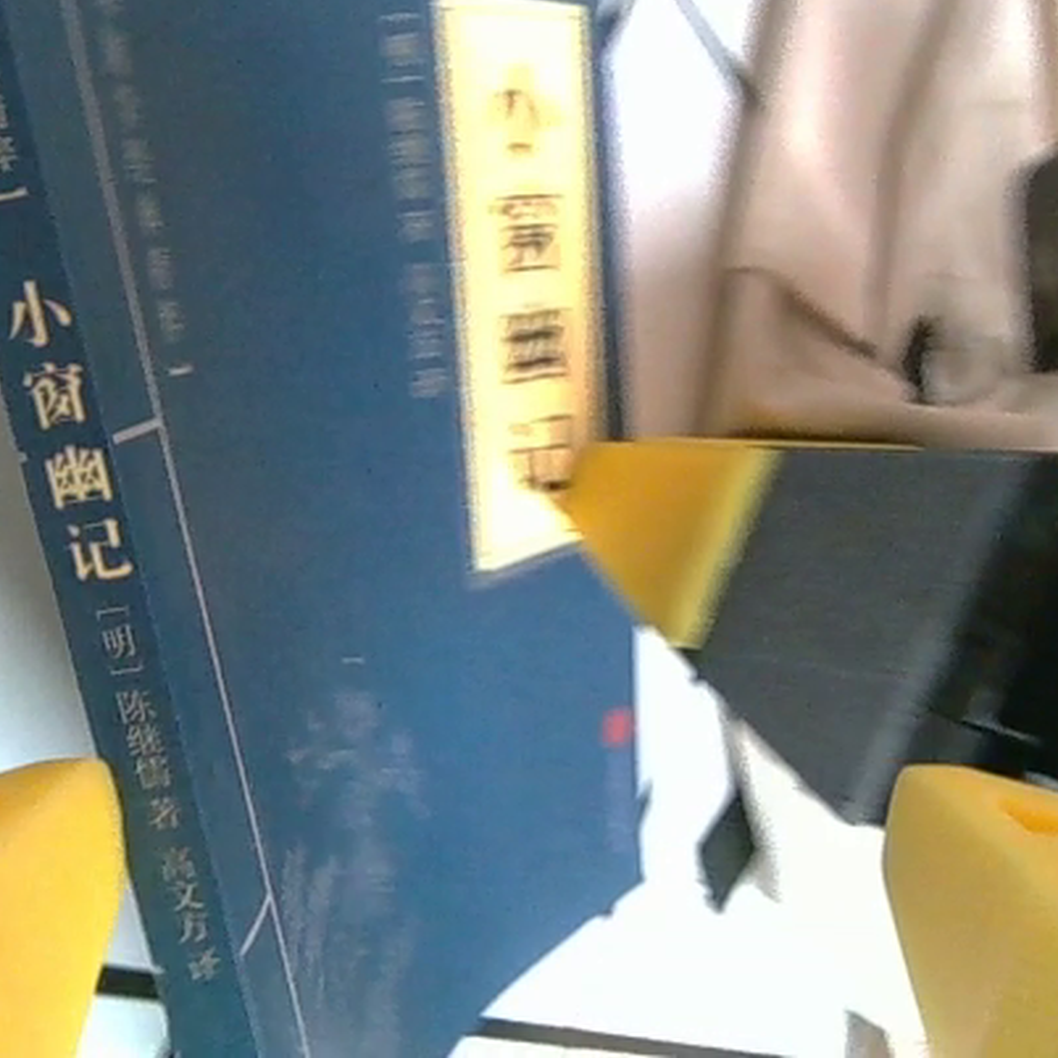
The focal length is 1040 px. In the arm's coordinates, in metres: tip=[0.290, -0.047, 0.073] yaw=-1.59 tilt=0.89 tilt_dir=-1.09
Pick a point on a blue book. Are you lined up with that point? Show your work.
Blue book: pixel (267, 103)
Spot straight below the gripper: (220, 694)
Gap right in the image ≈ 0.012 m
Gap up in the image ≈ 0.073 m
Image right, in the arm's axes = (cos(yaw), sin(yaw)) = (cos(-1.59), sin(-1.59)) = (-0.019, -1.000)
Image up, in the arm's axes = (-sin(yaw), cos(yaw)) = (1.000, -0.019)
Move = gap right × image right + gap up × image up = 0.012 × (-0.019, -1.000) + 0.073 × (1.000, -0.019) = (0.073, -0.013) m
Goal = tip + move = (0.290, -0.047) + (0.073, -0.013) = (0.363, -0.060) m
Distance to move = √(0.073² + (-0.013)²) = 0.074 m
Lined up (within 0.02 m)? 0.074 ≥ 0.02, so no
